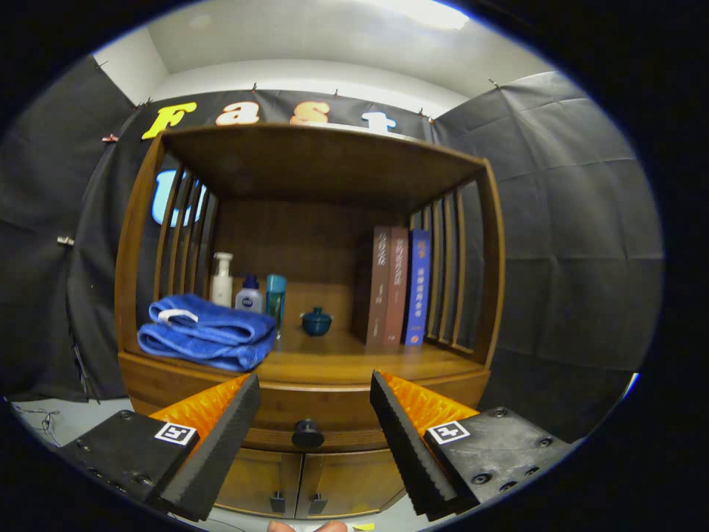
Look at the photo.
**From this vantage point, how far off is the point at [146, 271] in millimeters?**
733 millimetres

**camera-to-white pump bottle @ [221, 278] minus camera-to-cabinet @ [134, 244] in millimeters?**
212 millimetres

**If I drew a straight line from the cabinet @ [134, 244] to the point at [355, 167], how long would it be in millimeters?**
390 millimetres

